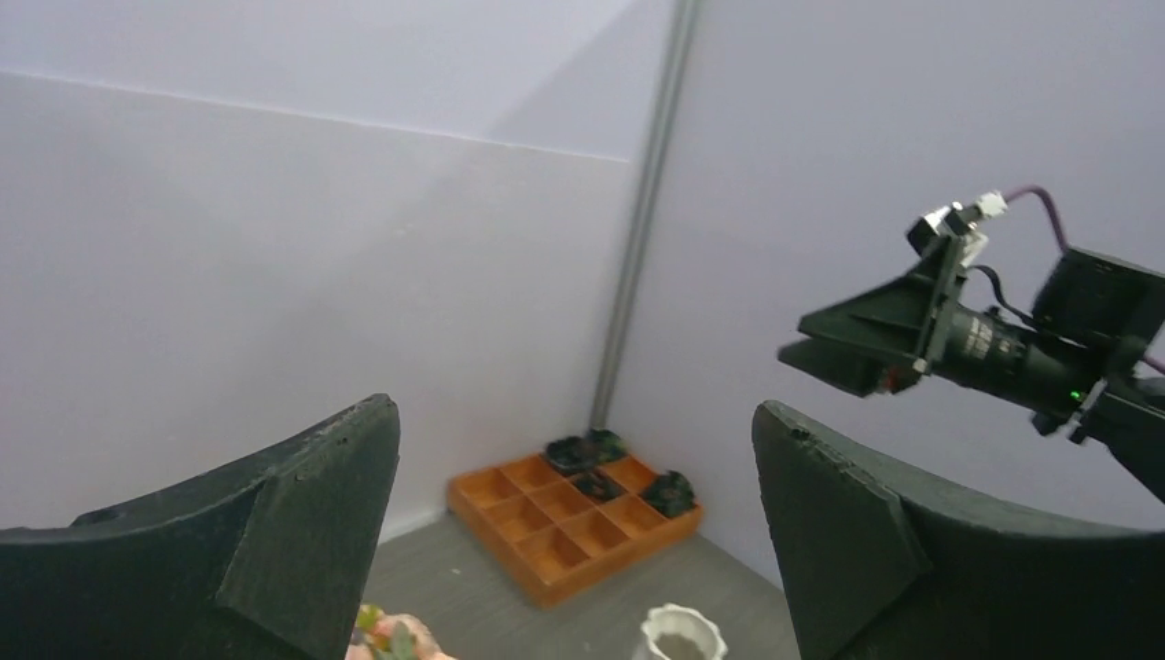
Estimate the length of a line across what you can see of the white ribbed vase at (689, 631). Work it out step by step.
Physical span: about 7.1 cm
Edge pixels: (640, 631), (719, 631)
Span in the image = 719 - 640 = 79 px
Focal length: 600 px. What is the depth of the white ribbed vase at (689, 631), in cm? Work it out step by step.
Depth = focal length * physical span / span in the image = 600 * 7.1 / 79 = 53.9 cm
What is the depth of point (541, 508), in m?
0.938
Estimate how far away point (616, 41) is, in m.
0.883
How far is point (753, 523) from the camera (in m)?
0.966
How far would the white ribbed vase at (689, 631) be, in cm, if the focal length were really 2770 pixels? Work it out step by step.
Depth = focal length * physical span / span in the image = 2770 * 7.1 / 79 = 248.9 cm
